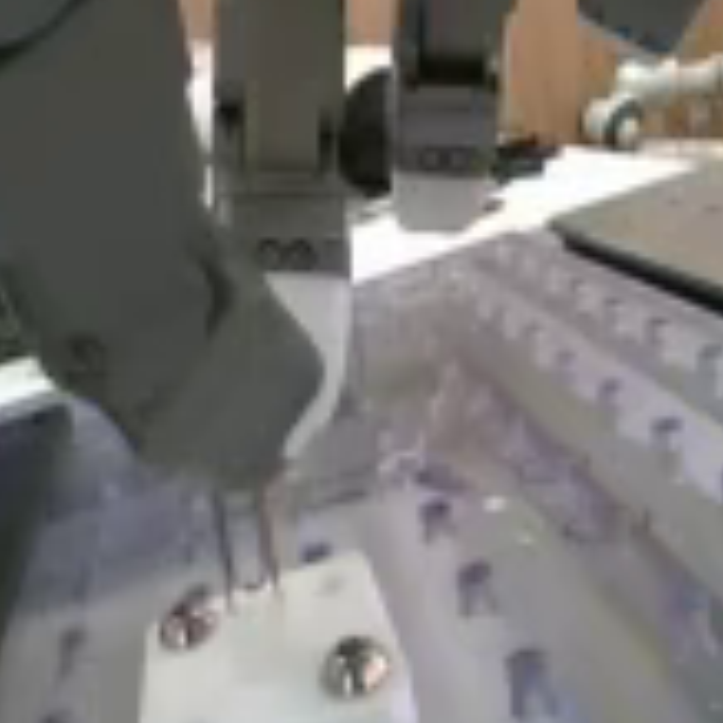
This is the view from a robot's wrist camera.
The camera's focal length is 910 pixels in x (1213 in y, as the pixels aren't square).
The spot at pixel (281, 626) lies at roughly 15.0 cm from the camera.
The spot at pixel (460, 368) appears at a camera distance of 25.9 cm.
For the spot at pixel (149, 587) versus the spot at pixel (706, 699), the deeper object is the spot at pixel (149, 587).
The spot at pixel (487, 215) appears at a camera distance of 74.9 cm.
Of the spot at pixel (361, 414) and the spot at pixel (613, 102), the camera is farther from the spot at pixel (613, 102).
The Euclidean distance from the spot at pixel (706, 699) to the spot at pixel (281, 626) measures 6.2 cm.
